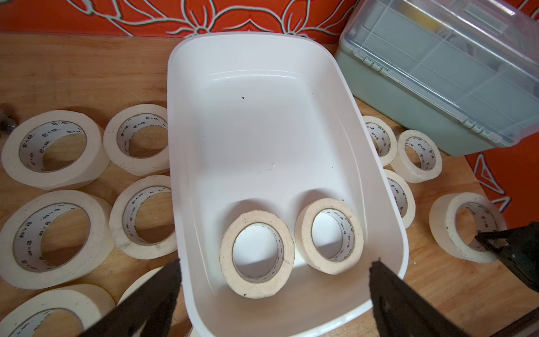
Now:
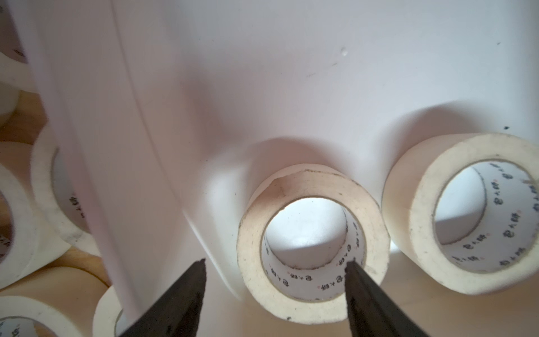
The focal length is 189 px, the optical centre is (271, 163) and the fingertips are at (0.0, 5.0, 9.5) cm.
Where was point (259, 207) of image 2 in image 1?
[232, 228]
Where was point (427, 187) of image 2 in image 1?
[307, 219]
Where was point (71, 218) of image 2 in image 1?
[126, 234]
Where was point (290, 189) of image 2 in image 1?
[248, 219]
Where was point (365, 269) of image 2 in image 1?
[284, 261]
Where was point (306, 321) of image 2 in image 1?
[254, 296]
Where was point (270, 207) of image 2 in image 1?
[238, 227]
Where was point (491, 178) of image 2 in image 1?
[339, 221]
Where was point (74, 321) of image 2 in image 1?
[99, 310]
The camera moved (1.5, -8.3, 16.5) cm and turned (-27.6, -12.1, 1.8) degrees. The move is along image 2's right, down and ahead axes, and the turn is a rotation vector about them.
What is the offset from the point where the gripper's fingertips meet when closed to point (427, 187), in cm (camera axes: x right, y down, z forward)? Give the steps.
Same point in image 1: (307, 219)
Lens distortion: small
Without the rotation = (307, 219) rotated by (27.6, 12.1, -1.8) degrees = (351, 124)
Parallax in x = 351 − 427 = -76 px
Pixels from centre = 351 − 271 = 80 px
Depth = (focal length × move right − pixels from centre × move ahead) / parallax = (189 × 1.5 − 80 × 16.5) / (-76) = (283.5 − 1320) / (-76) = -1036.5 / (-76) = 13.6 cm
Right of the camera = (x − centre x) × depth / focal length = (427 − 271) × 13.6 / 189 = 11.2 cm
Down from the camera = (y − centre y) × depth / focal length = (187 − 163) × 13.6 / 189 = 1.7 cm
Offset = (right, down, depth) − fingertips = (11.2, 1.7, 13.6) − (0.0, 5.0, 9.5) = (11.2, -3.3, 4.1) cm
If I closed now, would that point be between the fingertips? no
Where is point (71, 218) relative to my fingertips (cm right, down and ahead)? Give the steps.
Same point in image 1: (126, 234)
Lens distortion: small
Without the rotation = (126, 234) rotated by (27.6, 12.1, -1.8) degrees = (188, 140)
Parallax in x = 188 − 71 = 117 px
Pixels from centre = 188 − 271 = -83 px
Depth = (focal length × move right − pixels from centre × move ahead) / parallax = (189 × 1.5 − (-83) × 16.5) / 117 = (283.5 − (-1369.5)) / 117 = 1653 / 117 = 14.1 cm
Right of the camera ≈ -15.0 cm
Down from the camera ≈ 3.9 cm
Offset = (right, down, depth) − fingertips = (-15.0, 3.9, 14.1) − (0.0, 5.0, 9.5) = (-15.0, -1.1, 4.6) cm
If I closed now, would that point be between the fingertips? no
